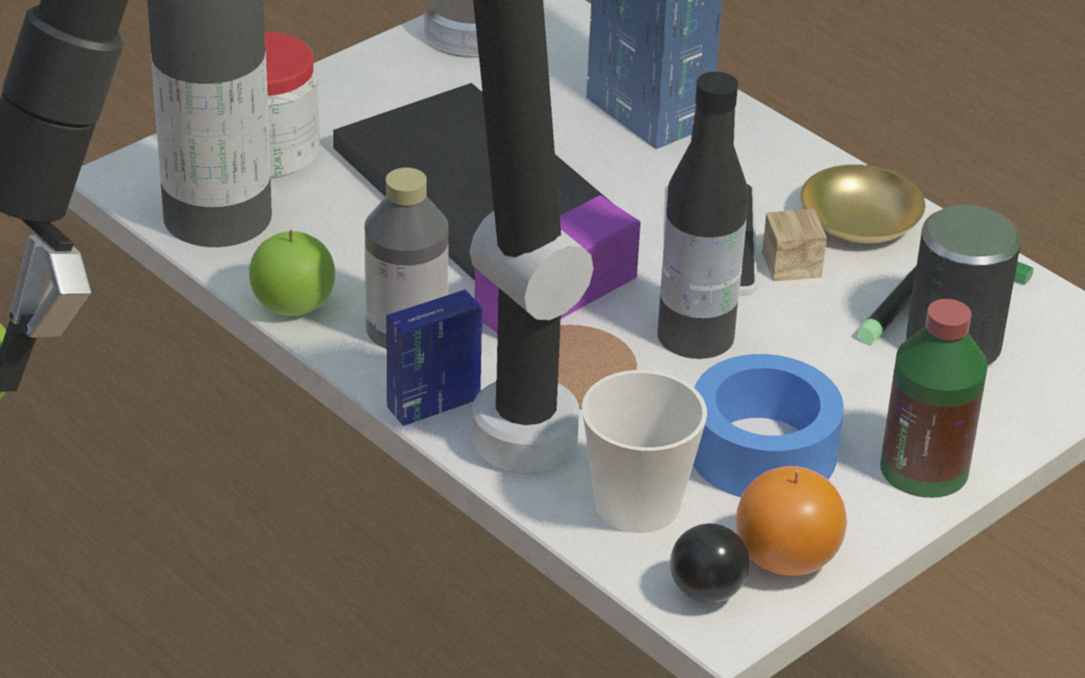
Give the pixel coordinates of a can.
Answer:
(967, 270)

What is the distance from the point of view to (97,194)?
214.5cm

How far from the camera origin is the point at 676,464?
1801 mm

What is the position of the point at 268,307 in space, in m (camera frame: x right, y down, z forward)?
(-0.210, -0.024, 2.009)

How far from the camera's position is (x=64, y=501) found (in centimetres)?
279.0

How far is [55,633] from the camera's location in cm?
263.5

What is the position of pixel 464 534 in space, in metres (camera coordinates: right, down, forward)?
(-0.083, 0.206, 2.769)

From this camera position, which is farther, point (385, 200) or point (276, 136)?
point (276, 136)

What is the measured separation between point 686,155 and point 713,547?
317mm

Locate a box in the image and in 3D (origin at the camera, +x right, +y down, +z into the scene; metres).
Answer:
[433, 357], at (-0.079, 0.013, 1.903)

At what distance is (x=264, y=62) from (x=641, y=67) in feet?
1.12

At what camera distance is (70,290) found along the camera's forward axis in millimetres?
1472

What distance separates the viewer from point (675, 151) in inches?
87.41

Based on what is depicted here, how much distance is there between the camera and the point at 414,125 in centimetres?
220.3

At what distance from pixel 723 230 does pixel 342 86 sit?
0.49 meters

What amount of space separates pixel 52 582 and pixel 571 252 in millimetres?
1091

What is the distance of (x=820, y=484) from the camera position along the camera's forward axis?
1.79 m

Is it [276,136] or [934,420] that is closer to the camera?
[934,420]

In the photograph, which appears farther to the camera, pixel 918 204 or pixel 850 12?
pixel 850 12
